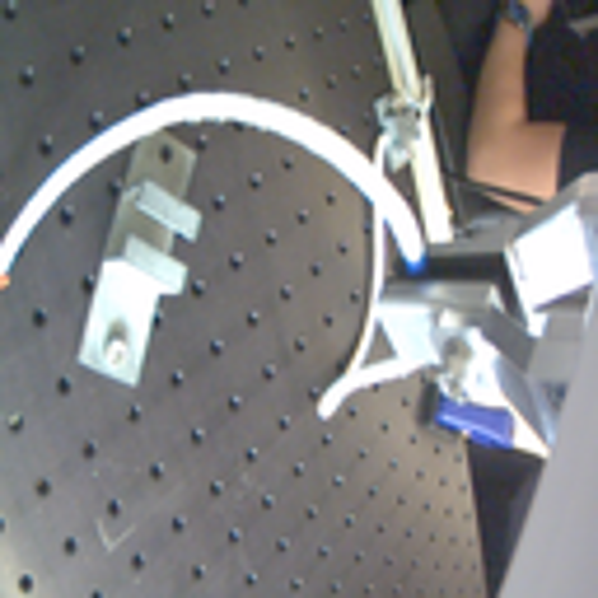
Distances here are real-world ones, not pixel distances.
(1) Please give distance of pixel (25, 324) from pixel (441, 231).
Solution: 29.7 cm.
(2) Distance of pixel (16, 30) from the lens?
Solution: 17.9 cm.
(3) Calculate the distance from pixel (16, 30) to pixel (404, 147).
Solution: 24.9 cm.
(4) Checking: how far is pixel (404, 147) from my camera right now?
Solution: 33.5 cm.
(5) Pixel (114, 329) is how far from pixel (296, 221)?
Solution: 11.6 cm.
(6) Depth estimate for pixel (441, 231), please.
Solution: 37.4 cm.
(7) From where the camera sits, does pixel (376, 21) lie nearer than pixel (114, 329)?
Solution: No.
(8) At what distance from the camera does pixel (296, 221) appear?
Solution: 28.1 cm.
